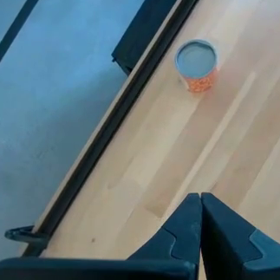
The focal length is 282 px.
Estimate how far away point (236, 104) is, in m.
0.47
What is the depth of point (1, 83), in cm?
157.2
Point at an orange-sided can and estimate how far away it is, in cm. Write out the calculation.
Pixel: (195, 65)
Edges: (187, 43), (209, 87)
Span in pixels = sqrt((209 - 187)^2 + (87 - 43)^2) = 49 px
Real span ≈ 7.7 cm
Depth = focal length * real span / span in pixels = 282 * 7.7 / 49 = 44.3 cm
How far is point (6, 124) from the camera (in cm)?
152.2
